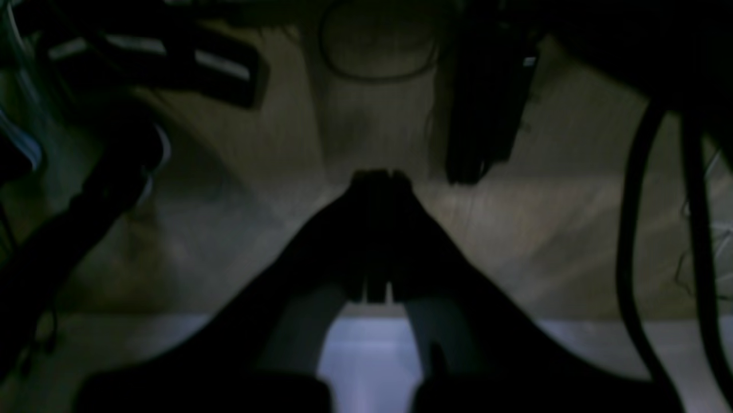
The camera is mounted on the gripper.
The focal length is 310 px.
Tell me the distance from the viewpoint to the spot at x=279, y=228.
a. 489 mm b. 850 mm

b. 850 mm

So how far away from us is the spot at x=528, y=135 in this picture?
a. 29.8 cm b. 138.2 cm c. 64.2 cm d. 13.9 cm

c. 64.2 cm

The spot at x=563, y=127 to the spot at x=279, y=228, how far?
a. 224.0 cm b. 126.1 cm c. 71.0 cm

c. 71.0 cm

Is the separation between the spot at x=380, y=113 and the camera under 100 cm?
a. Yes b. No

a. Yes

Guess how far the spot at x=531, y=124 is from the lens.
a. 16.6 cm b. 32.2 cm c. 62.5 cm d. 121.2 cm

c. 62.5 cm

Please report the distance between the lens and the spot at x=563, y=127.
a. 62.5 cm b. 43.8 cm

a. 62.5 cm

